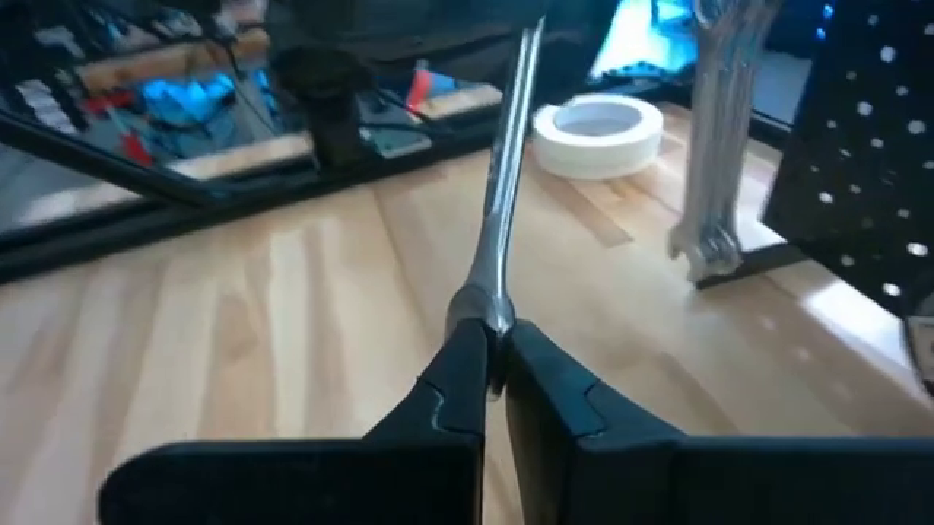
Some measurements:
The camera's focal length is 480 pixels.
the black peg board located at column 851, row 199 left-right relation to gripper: right
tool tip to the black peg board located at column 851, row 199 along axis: 15 centimeters
